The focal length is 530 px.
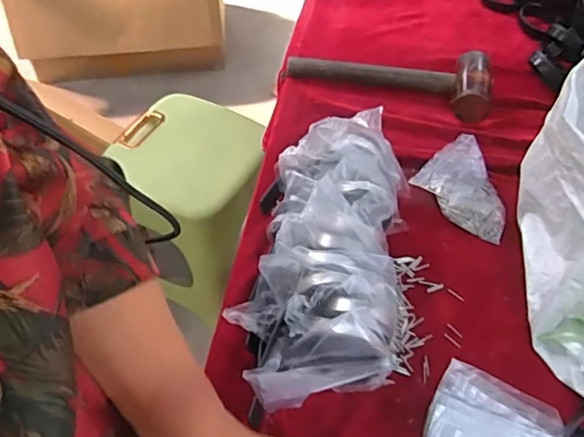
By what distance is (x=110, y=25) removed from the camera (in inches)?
68.71

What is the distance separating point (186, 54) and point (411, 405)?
1.562m

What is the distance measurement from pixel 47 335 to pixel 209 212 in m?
0.791

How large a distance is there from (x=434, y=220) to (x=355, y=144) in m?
0.137

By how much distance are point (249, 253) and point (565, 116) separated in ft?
1.172

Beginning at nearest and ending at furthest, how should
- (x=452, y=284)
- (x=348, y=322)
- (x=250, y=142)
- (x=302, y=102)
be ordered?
(x=348, y=322) → (x=452, y=284) → (x=302, y=102) → (x=250, y=142)

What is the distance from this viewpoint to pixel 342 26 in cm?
88.7

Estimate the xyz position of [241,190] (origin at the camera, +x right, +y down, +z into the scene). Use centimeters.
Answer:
(-9.8, -5.5, 103.2)

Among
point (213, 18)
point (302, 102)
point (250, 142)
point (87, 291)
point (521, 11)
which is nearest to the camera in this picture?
point (87, 291)

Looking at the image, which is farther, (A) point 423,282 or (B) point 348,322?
(A) point 423,282

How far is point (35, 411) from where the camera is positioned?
0.223 meters

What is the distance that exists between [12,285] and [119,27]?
5.658 feet

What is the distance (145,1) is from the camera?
1698mm

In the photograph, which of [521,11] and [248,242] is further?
[521,11]

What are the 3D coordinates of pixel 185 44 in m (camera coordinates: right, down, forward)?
(-0.343, -0.566, 1.735)

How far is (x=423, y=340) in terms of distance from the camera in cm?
53.9

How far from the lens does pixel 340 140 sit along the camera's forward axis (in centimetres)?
57.8

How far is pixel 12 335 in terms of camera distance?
216mm

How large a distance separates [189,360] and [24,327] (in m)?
0.145

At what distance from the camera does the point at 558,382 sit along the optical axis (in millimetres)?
511

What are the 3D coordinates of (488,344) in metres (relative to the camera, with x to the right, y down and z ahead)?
(0.203, 0.131, 0.541)

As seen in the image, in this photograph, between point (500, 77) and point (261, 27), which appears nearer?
point (500, 77)

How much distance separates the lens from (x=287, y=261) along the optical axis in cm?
50.2
